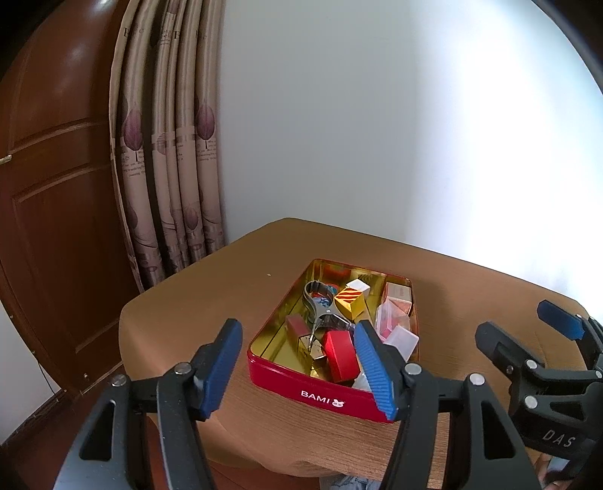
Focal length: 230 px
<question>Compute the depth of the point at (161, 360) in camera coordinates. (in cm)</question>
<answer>25.0 cm</answer>
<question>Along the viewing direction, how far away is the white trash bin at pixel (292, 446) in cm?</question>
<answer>no white trash bin in this image</answer>
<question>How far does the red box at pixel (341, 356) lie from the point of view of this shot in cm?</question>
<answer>23.9 cm</answer>
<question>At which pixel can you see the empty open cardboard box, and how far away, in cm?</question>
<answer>not found</answer>
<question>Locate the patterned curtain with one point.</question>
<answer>(169, 169)</answer>
